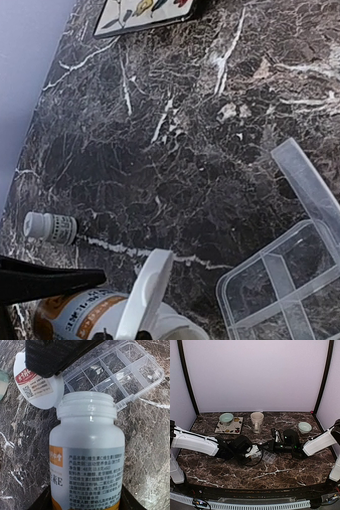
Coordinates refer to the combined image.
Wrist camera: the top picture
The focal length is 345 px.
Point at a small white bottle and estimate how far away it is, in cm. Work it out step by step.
Pixel: (49, 227)
Endpoints: (23, 225), (77, 231)
Span in pixels = √((77 − 23)² + (231 − 225)²) = 54 px
Real span ≈ 5.6 cm
Distance from the camera = focal length × real span ÷ span in pixels = 345 × 5.6 ÷ 54 = 35.8 cm
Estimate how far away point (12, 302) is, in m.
0.155
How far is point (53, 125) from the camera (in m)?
0.513
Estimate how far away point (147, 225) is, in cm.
25.5
